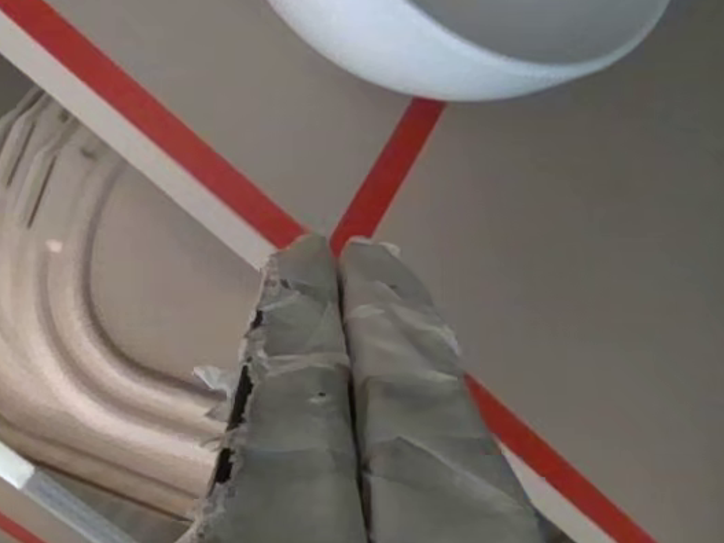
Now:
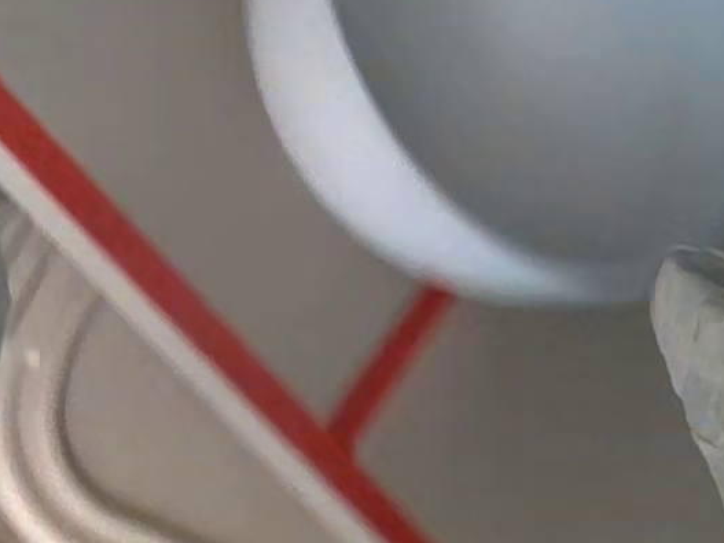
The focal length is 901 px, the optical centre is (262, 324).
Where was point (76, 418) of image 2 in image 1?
[100, 292]
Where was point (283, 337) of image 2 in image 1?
[283, 172]
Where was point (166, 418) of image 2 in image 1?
[185, 288]
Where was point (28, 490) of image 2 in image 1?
[67, 366]
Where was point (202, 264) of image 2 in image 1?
[203, 112]
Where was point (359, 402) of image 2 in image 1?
[358, 226]
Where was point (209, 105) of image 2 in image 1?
out of view
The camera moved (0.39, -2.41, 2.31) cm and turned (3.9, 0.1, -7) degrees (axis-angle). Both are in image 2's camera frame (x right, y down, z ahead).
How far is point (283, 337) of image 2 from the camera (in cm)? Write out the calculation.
In image 1: (283, 172)
Lens distortion: small
With the camera's turn undone = (283, 172) rotated by (-3.9, -0.1, 7) degrees = (296, 238)
Disparity in y = 238 - 337 = -99 px
Pixels from centre = 238 - 324 = -86 px
Depth = (focal length · move down - pixels from centre · move ahead) / disparity = (901 · (-2.41) - (-86) · 2.31) / (-99) = (-2171.41 - (-198.66)) / (-99) = -1972.75 / (-99) = 19.9 cm
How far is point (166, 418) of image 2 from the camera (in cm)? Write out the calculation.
In image 1: (185, 288)
Lens distortion: small
With the camera's turn undone = (185, 288) rotated by (-3.9, -0.1, 7) degrees = (185, 340)
Disparity in y = 340 - 418 = -78 px
Pixels from centre = 340 - 324 = 16 px
Depth = (focal length · move down - pixels from centre · move ahead) / disparity = (901 · (-2.41) - 16 · 2.31) / (-78) = (-2171.41 - 36.96) / (-78) = -2208.37 / (-78) = 28.3 cm
